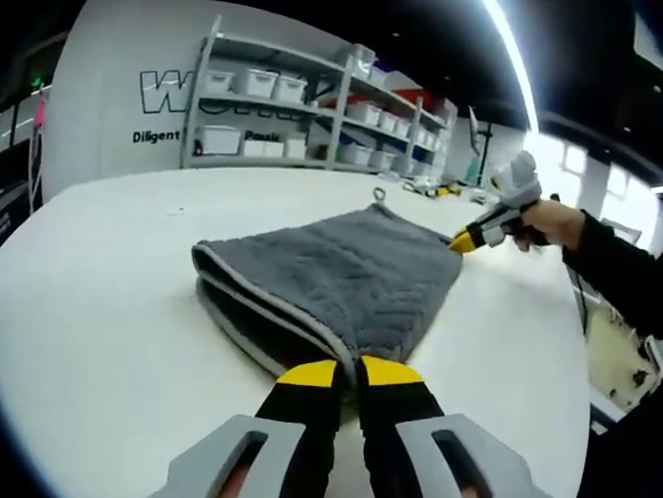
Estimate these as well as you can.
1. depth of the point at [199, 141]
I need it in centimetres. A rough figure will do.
Roughly 184 centimetres.
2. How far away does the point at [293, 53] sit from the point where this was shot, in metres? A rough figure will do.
The camera is 1.68 metres from the point at [293, 53].
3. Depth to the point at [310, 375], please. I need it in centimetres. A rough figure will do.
Depth: 9 centimetres.
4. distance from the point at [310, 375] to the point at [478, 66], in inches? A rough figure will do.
Somewhere around 164 inches.
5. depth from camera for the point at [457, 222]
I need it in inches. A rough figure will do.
About 25 inches from the camera.
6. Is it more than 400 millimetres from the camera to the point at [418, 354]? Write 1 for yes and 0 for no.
0
